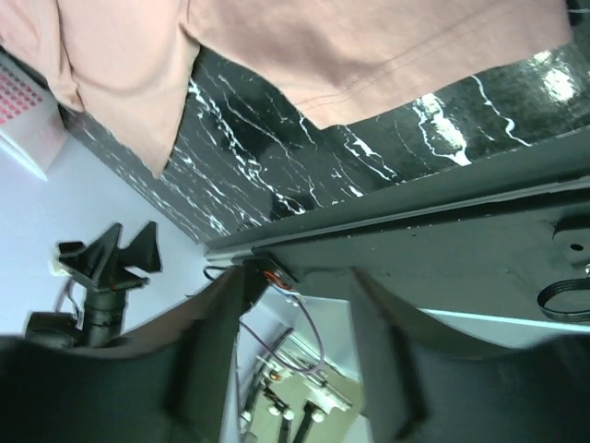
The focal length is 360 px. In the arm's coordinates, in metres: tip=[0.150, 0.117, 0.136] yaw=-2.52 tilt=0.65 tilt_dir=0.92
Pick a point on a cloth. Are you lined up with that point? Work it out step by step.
Cloth: at (348, 60)
Spot straight below the gripper: (429, 98)
Gap right in the image ≈ -0.048 m
Gap up in the image ≈ 0.009 m
Image right, in the arm's axes = (cos(yaw), sin(yaw)) = (cos(-2.52), sin(-2.52)) = (-0.813, -0.582)
Image up, in the arm's axes = (-sin(yaw), cos(yaw)) = (0.582, -0.813)
Move = gap right × image right + gap up × image up = -0.048 × (-0.813, -0.582) + 0.009 × (0.582, -0.813) = (0.044, 0.021) m
Target = tip + move = (0.150, 0.117) + (0.044, 0.021) = (0.194, 0.138) m
Distance to move = √(0.044² + 0.021²) = 0.049 m
Lined up (within 0.02 m)? 0.049 ≥ 0.02, so no
